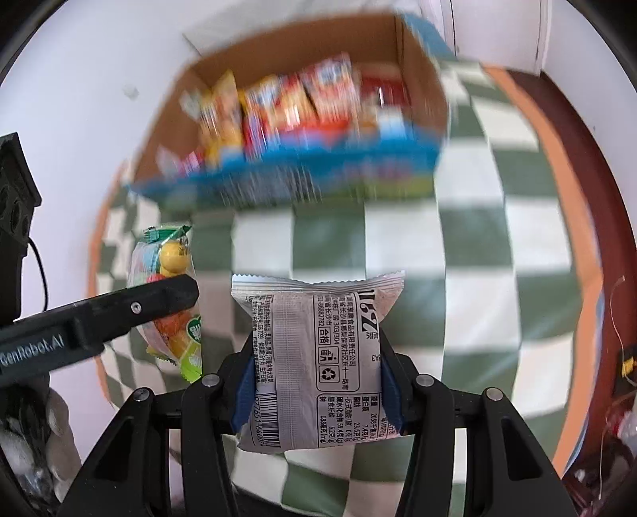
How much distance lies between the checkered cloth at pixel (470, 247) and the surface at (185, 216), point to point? Approximately 0.417 m
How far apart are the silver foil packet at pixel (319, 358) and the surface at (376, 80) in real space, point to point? Approximately 0.380 m
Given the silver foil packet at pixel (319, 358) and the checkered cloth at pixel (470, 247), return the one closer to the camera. The silver foil packet
